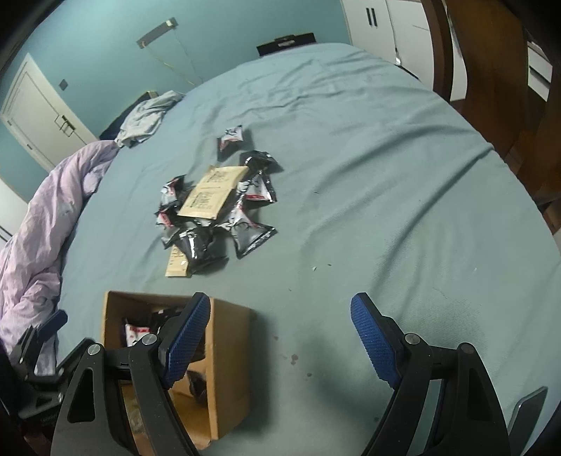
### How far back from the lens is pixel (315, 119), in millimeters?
Around 332 mm

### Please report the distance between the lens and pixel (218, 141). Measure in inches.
Around 14.3 in

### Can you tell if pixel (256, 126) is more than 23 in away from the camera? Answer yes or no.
No

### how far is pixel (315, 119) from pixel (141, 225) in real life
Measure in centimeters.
Around 37.4 cm

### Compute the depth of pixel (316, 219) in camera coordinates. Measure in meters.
Around 0.247 m

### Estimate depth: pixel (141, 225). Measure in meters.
Around 0.351 m

